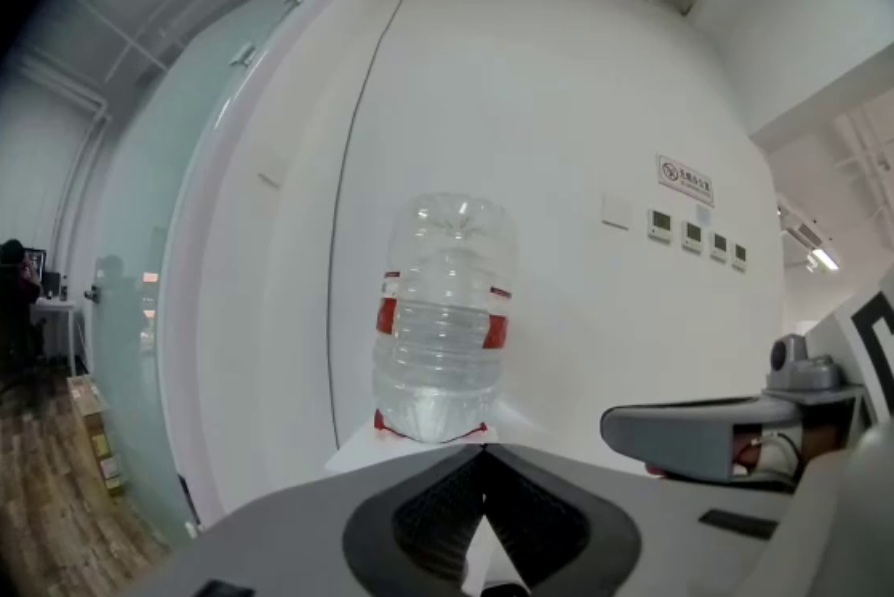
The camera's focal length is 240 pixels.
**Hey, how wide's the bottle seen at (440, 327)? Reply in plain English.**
Edge to edge, the bottle seen at (440, 327) spans 21.8cm.

